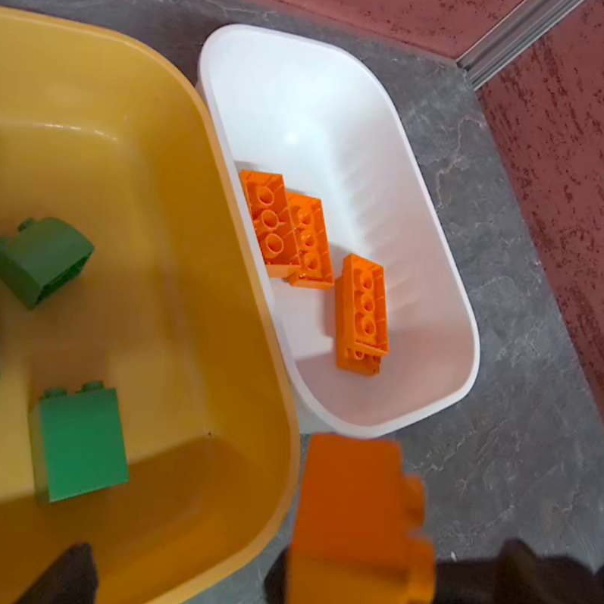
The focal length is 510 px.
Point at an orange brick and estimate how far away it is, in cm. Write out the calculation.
Position in the image: (357, 574)
Endpoints: (286, 580), (434, 594)
Size in pixels = √((434 − 286)² + (594 − 580)²) = 149 px
Actual size ≈ 2.5 cm
Depth = focal length × actual size ÷ size in pixels = 510 × 2.5 ÷ 149 = 8.6 cm
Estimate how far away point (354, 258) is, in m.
0.363
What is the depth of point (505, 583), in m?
0.090
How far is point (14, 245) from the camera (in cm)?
23.5
